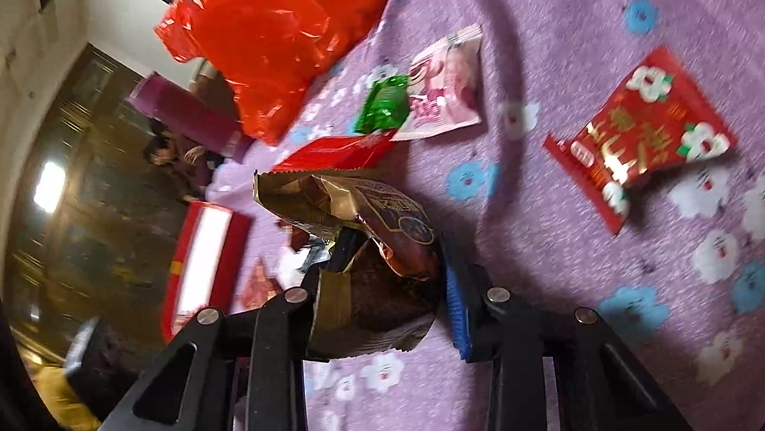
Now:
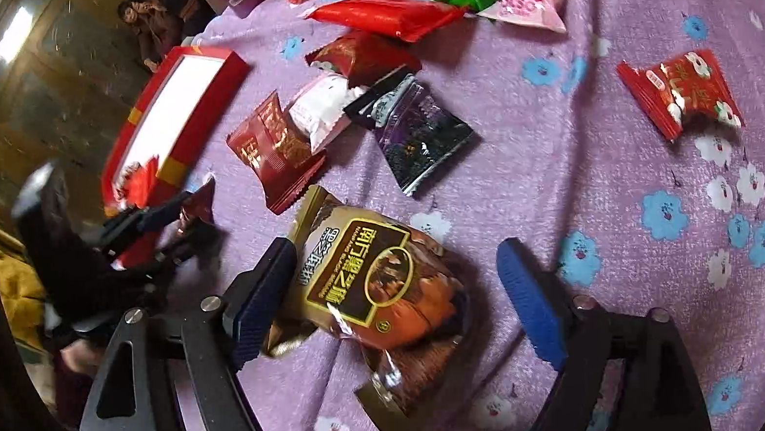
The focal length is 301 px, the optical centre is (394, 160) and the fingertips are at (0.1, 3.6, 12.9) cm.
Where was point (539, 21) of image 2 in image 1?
[449, 121]
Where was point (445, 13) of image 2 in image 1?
[368, 148]
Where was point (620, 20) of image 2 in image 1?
[547, 65]
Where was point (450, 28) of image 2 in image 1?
[383, 155]
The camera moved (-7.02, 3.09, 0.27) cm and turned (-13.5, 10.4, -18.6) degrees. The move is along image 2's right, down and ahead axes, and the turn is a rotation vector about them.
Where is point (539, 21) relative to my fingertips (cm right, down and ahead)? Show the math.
Match in image 1: (449, 121)
Lens distortion: too large to triangulate
Depth: about 14.2 cm
Right of the camera: about 8.2 cm
Down from the camera: about -7.9 cm
Offset = (right, down, depth) - fingertips = (8.2, -7.9, 14.2) - (0.1, 3.6, 12.9) = (8.1, -11.5, 1.3) cm
Would the fingertips close on that exact spot? no
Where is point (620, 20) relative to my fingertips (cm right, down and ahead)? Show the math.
Match in image 1: (547, 65)
Lens distortion: too large to triangulate
Depth: about 13.2 cm
Right of the camera: about 14.1 cm
Down from the camera: about -8.7 cm
Offset = (right, down, depth) - fingertips = (14.1, -8.7, 13.2) - (0.1, 3.6, 12.9) = (14.0, -12.3, 0.3) cm
Would the fingertips close on that exact spot? no
